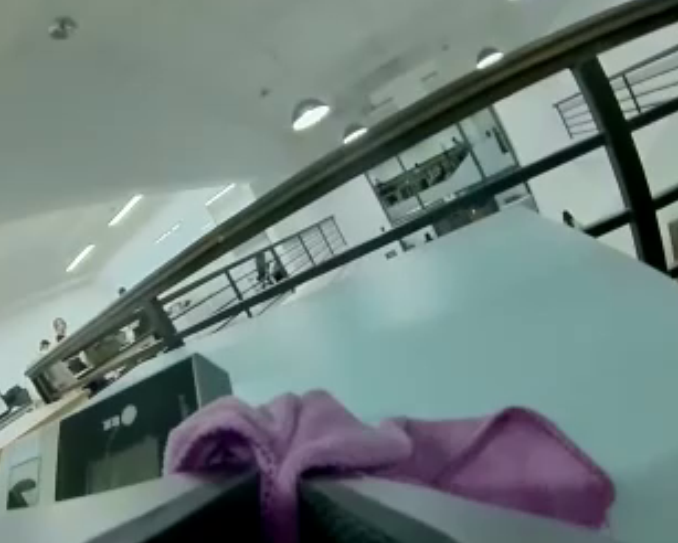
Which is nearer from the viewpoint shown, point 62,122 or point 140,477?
point 140,477

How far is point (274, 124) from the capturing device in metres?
5.491

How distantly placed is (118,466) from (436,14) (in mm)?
6076

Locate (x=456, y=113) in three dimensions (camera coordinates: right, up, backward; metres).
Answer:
(0.258, 0.339, -0.693)

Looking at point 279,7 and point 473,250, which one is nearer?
point 473,250

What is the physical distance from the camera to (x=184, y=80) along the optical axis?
3.445 m

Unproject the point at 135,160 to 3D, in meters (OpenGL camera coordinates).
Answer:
(-2.048, 1.205, -2.978)

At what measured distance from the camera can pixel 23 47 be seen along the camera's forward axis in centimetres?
175.4

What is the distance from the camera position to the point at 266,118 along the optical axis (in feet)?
16.970

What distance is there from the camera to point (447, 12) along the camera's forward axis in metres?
4.467

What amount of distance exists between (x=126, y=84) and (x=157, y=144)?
0.746 metres

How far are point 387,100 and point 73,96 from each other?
521.1 cm

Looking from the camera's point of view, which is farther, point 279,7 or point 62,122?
point 279,7

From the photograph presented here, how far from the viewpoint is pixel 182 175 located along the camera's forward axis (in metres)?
3.606

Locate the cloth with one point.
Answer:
[385, 455]

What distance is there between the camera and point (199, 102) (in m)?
3.975

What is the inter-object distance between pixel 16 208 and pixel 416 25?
5593mm

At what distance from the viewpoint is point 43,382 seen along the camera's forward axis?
5.007 ft
